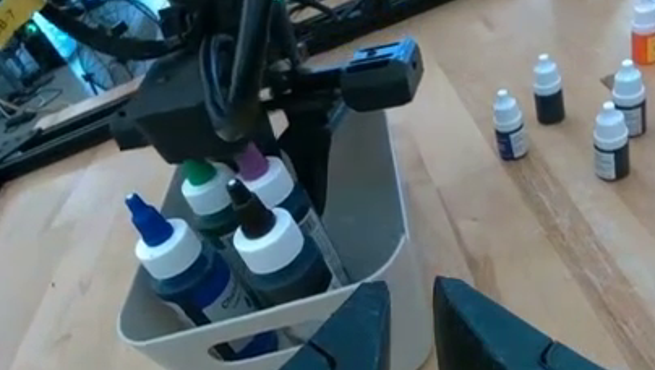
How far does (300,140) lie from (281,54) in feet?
0.155

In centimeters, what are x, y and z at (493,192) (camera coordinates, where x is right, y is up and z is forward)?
(10.9, -0.5, 33.7)

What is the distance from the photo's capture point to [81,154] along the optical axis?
0.661 meters

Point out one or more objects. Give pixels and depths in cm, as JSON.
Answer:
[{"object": "tray", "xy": [370, 253], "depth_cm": 33.6}]

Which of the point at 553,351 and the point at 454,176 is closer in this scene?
the point at 553,351

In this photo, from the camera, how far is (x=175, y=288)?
0.815ft

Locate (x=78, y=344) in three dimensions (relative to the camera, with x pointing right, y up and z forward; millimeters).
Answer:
(-177, -114, 381)

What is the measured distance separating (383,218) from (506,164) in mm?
92

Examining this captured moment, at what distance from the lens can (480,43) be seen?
1.633 feet

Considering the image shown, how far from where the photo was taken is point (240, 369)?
0.766 ft

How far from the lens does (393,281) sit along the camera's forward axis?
220 millimetres

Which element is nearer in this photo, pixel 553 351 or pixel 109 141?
pixel 553 351

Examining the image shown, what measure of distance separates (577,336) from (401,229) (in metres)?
0.130

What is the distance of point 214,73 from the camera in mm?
224

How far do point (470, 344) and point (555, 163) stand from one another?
0.291 m

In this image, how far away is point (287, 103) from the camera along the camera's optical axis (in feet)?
0.939

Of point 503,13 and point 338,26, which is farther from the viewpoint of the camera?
point 338,26

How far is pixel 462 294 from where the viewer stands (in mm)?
94
